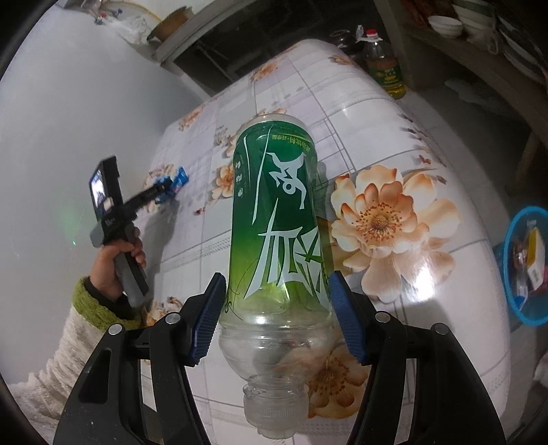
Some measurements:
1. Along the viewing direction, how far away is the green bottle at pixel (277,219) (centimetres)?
10.9 centimetres
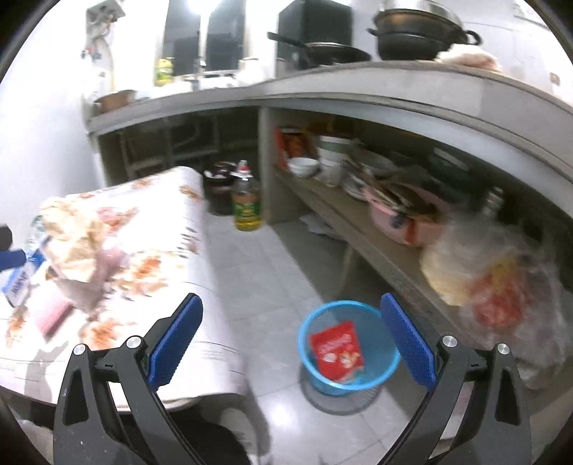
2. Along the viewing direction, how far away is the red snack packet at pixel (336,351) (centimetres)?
54.1 centimetres
